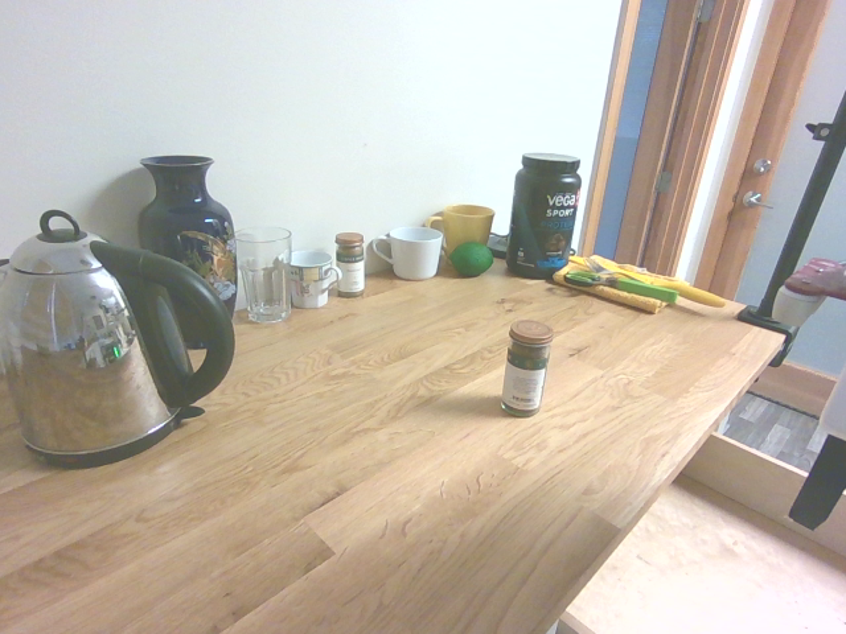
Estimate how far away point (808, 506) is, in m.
0.375
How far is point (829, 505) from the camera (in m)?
0.364
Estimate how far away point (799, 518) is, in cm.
38.4
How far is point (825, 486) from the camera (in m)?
0.361
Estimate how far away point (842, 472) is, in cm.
34.9
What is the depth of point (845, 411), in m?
0.304
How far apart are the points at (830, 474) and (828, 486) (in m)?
0.011
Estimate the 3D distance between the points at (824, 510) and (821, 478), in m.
0.027
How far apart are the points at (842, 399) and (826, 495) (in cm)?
10.3
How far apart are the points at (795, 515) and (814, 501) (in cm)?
2.2
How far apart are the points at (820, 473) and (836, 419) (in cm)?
7.7
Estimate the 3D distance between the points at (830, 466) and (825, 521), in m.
0.048
